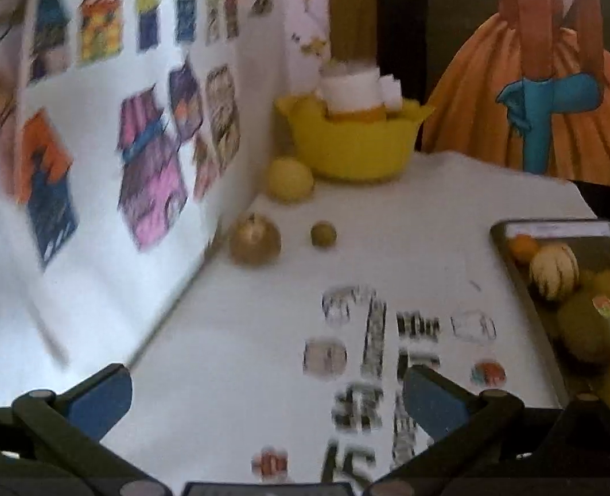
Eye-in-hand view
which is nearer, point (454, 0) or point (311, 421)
point (311, 421)
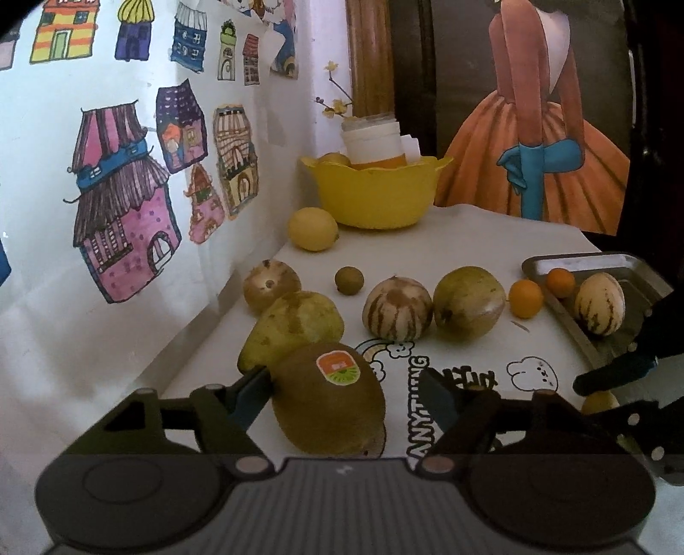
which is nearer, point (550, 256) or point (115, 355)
point (115, 355)
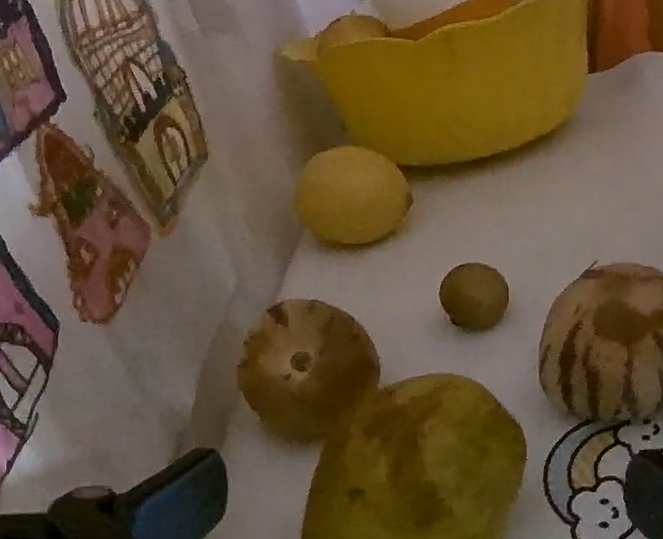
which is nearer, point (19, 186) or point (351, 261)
point (19, 186)
